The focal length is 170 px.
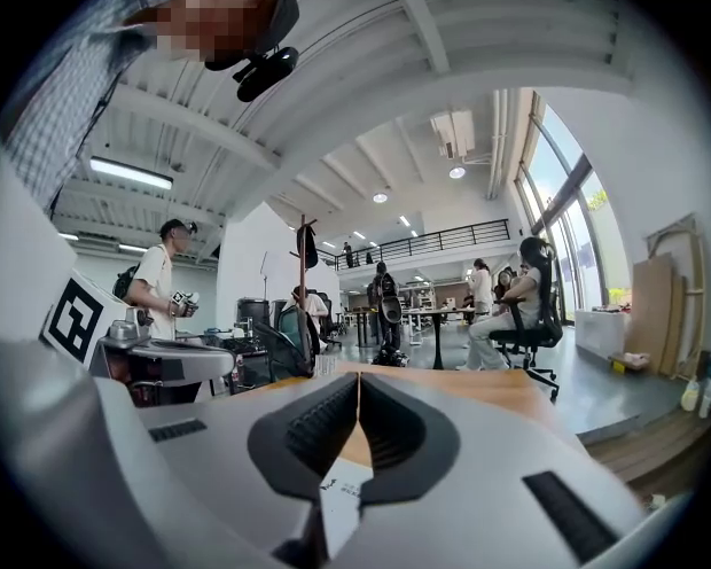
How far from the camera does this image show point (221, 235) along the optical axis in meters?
2.96

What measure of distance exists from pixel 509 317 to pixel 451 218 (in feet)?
18.26

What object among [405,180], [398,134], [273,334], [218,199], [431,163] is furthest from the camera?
[405,180]

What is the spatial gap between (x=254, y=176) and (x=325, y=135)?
1.26m

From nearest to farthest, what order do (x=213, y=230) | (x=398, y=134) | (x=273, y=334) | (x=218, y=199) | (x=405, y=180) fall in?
1. (x=273, y=334)
2. (x=218, y=199)
3. (x=213, y=230)
4. (x=398, y=134)
5. (x=405, y=180)

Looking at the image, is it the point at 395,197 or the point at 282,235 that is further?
the point at 395,197

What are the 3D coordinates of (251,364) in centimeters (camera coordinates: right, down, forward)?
(-146.7, 112.0, 210.4)

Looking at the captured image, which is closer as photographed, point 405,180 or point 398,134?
point 398,134

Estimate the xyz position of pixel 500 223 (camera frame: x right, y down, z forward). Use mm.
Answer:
(4822, -2069, 4578)

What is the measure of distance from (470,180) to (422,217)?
7.199 feet

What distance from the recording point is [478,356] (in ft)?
4.60

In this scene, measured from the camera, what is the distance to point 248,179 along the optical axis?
2.00m

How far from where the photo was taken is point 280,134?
144.0 centimetres

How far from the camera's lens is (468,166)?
172.87 inches

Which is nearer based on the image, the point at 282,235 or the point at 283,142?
the point at 283,142

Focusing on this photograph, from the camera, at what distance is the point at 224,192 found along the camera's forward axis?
7.034 ft

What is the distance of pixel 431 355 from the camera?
245.2 cm

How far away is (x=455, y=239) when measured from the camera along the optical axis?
5423 millimetres

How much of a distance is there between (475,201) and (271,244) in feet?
21.18

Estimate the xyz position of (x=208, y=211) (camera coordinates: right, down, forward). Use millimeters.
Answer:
(-2720, -1352, 2503)

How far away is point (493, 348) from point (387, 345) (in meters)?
1.41

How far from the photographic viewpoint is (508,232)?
4.44m

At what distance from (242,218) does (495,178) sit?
655.7 cm
